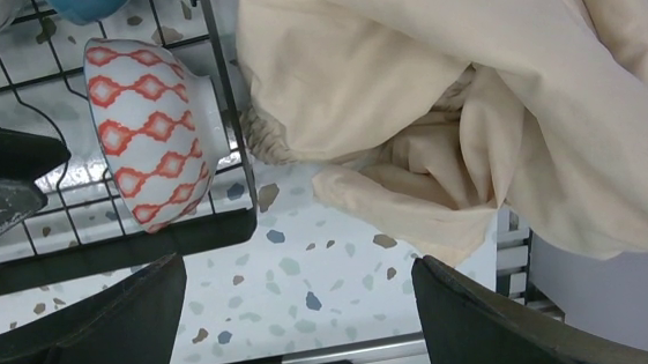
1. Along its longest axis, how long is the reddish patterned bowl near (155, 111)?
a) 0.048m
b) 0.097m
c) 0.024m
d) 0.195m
b
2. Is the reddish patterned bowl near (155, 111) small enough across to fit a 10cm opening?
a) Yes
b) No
a
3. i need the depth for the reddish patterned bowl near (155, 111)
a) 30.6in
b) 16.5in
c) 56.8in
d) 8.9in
d
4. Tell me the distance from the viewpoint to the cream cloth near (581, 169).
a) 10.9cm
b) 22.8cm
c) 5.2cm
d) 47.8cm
b
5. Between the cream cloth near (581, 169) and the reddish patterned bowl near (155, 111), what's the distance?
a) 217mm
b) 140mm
a
